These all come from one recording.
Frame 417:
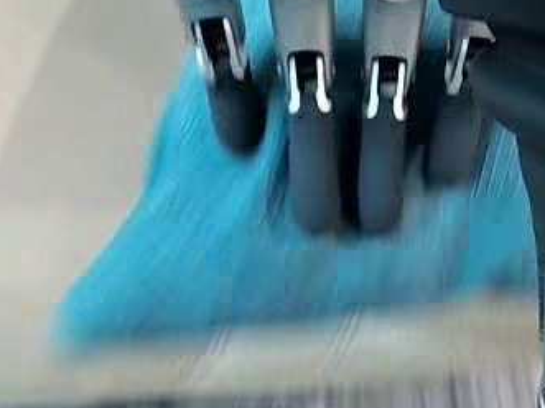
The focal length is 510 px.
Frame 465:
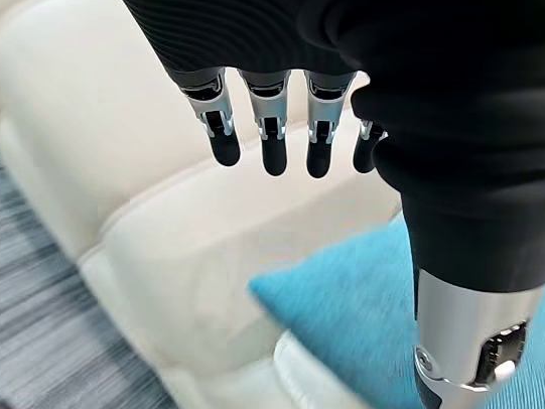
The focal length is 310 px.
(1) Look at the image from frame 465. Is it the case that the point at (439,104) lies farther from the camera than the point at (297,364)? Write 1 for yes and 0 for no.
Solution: 0
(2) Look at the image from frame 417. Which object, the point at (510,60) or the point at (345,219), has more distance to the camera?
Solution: Looking at the point at (510,60) and the point at (345,219), the one further back is the point at (345,219).
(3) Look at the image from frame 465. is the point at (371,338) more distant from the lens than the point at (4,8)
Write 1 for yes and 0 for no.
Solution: 0
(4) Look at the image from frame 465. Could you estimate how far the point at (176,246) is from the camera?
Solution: The point at (176,246) appears at a camera distance of 30.5 centimeters.
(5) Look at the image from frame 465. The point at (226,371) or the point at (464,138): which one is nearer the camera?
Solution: Checking the point at (226,371) against the point at (464,138), the one with less depth is the point at (464,138).
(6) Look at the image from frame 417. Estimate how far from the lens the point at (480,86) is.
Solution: The point at (480,86) appears at a camera distance of 6.6 centimeters.
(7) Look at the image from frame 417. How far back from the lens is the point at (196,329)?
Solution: The point at (196,329) lies at roughly 14.6 centimeters from the camera.
